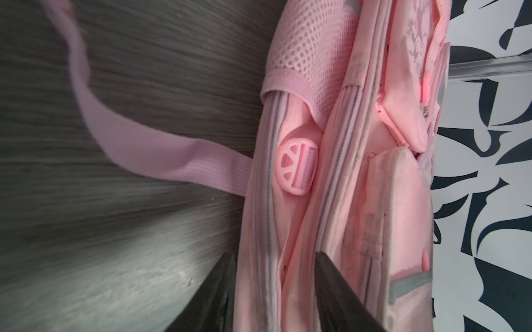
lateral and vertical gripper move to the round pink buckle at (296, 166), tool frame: right: 1.4 cm, up: 4.0 cm
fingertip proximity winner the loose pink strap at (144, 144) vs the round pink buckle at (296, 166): the round pink buckle
